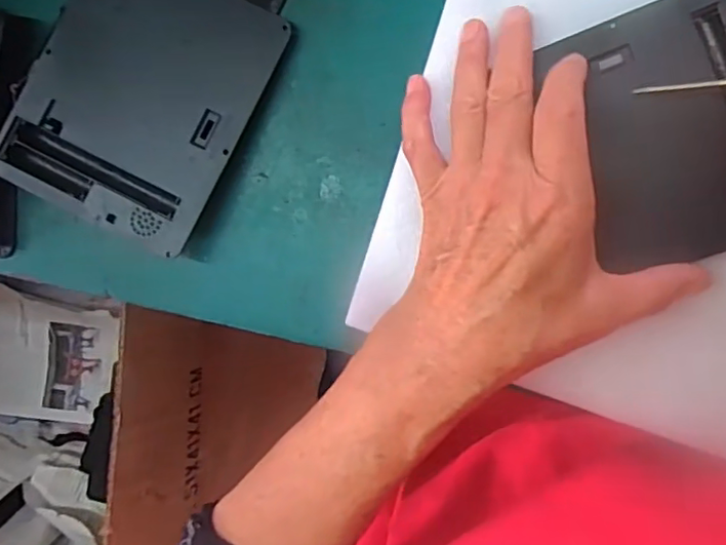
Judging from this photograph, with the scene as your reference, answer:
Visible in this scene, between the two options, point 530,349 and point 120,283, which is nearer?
point 530,349

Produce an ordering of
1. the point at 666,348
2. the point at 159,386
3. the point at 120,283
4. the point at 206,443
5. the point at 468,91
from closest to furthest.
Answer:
the point at 468,91
the point at 666,348
the point at 120,283
the point at 159,386
the point at 206,443

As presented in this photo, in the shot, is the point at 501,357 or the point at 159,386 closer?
the point at 501,357

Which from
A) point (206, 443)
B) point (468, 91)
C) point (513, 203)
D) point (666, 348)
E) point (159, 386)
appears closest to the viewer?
point (513, 203)

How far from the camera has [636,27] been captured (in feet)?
0.853

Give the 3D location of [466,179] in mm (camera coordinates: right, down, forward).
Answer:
(44, -40, 255)

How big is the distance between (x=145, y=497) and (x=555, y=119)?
16.46 inches

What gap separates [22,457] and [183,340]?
0.542 metres

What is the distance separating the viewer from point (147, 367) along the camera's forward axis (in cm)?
47.5

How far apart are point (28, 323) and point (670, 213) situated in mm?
885

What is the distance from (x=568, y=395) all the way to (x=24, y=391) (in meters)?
0.837

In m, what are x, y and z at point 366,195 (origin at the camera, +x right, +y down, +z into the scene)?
(0.002, -0.039, 0.305)

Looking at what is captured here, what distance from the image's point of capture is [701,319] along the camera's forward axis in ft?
0.962

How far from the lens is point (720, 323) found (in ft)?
0.956

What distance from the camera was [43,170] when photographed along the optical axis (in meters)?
0.314

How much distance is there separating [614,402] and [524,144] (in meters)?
0.138

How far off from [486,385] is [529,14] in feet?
0.545

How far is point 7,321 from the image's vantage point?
91.3cm

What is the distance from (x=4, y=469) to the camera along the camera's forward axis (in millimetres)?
883

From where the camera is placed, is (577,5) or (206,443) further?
(206,443)

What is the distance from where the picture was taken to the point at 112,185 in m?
0.309

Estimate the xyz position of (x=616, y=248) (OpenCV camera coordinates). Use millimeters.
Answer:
(121, -12, 287)

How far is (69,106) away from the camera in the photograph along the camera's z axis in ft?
1.015
